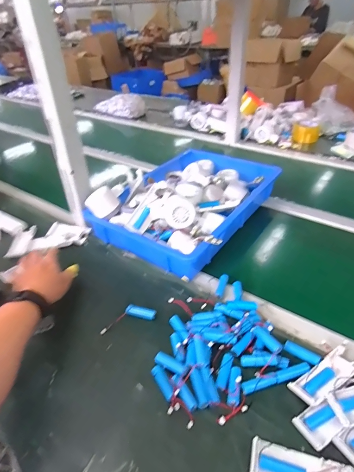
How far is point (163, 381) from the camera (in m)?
0.414
